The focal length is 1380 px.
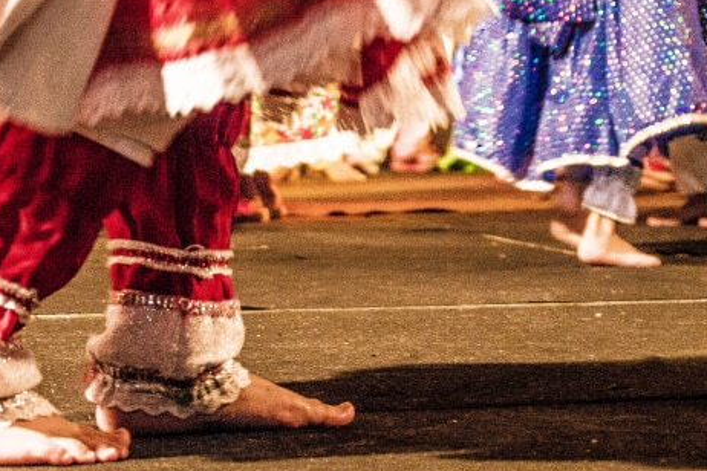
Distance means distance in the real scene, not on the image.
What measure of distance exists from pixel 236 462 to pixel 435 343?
69 centimetres

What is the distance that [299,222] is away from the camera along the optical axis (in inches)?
156

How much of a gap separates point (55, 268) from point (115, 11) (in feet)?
0.82

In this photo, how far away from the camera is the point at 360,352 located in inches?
74.4

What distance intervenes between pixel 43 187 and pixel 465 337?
0.89 m

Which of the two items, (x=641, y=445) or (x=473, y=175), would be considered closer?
(x=641, y=445)

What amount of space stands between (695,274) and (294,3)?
1740 millimetres

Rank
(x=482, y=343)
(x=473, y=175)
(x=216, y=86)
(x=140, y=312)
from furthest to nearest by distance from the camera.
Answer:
(x=473, y=175) > (x=482, y=343) > (x=140, y=312) > (x=216, y=86)

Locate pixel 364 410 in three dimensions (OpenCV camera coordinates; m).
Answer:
(0.01, 0.20, 1.54)

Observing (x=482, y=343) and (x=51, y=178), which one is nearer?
(x=51, y=178)

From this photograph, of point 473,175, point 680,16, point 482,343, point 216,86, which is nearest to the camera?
point 216,86

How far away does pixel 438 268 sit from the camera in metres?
2.86

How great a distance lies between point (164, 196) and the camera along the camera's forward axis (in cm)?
142

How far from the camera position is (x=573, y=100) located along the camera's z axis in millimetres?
2940

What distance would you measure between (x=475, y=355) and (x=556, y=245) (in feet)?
5.10

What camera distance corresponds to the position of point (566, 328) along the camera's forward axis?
2.09 metres

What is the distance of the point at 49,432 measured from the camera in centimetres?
130

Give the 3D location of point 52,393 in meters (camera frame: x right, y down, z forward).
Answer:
(-0.35, 0.19, 1.61)

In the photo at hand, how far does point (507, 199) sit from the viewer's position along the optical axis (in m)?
5.04

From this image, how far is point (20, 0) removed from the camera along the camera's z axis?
45.6 inches

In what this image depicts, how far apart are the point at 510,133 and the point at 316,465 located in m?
1.88

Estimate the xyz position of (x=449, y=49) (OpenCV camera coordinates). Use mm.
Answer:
(100, -194, 1440)

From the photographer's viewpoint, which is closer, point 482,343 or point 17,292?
point 17,292
